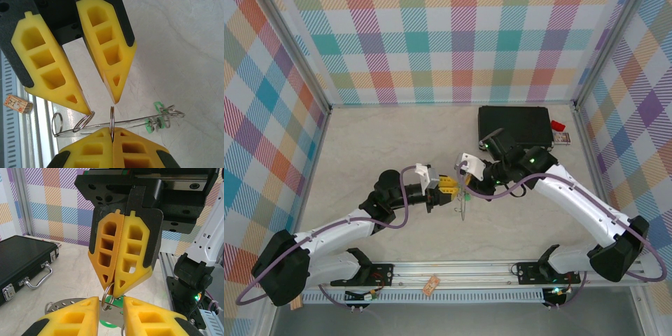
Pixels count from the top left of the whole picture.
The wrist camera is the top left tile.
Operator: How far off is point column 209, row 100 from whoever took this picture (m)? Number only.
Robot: 0.314
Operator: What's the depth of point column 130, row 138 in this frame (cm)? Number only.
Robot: 7.5
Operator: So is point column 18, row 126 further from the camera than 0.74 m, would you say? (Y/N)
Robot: N
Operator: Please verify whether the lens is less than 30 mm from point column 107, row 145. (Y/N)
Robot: N
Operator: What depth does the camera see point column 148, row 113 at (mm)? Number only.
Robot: 319
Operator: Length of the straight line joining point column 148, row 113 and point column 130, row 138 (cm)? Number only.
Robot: 25.9
